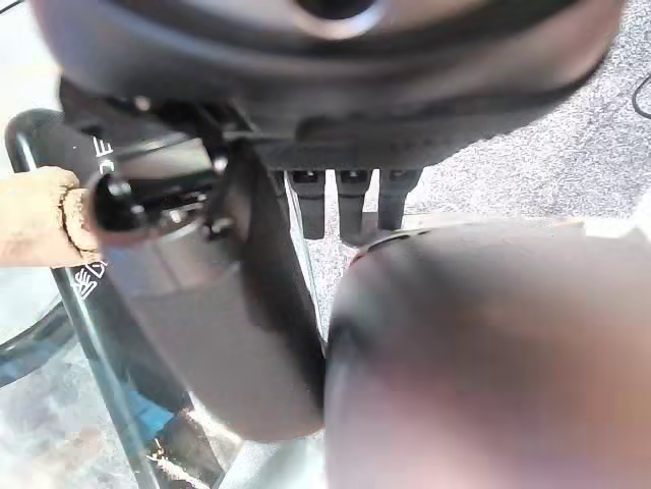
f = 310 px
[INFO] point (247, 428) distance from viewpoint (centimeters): 8.6
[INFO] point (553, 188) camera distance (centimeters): 71.8
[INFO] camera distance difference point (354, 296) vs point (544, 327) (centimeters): 2.2
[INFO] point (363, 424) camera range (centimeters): 7.0
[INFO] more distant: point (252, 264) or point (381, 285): point (381, 285)
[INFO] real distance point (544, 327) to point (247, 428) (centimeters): 8.2
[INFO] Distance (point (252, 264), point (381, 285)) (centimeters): 4.7
